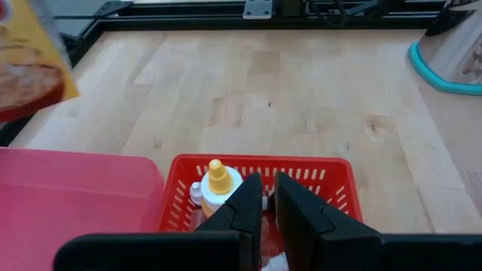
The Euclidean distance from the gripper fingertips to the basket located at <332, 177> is 12.6 centimetres.
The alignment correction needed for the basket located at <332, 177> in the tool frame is 6.8 centimetres right and 5.0 centimetres down.
